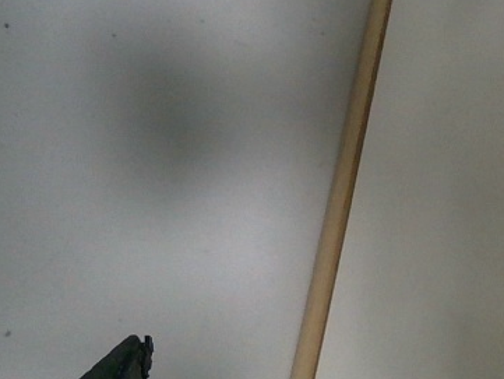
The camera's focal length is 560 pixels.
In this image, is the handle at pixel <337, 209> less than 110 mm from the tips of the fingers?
No.
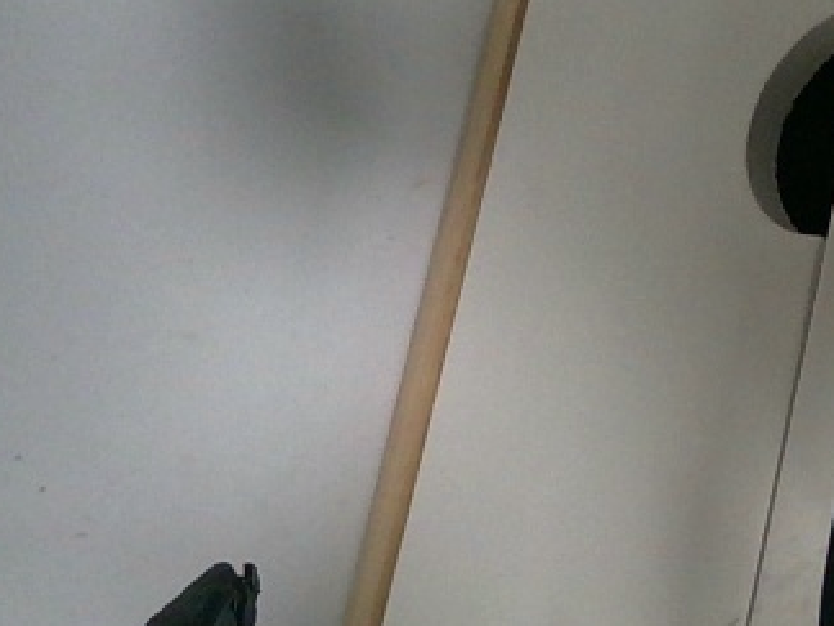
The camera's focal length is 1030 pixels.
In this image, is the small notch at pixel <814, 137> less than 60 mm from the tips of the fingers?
No.
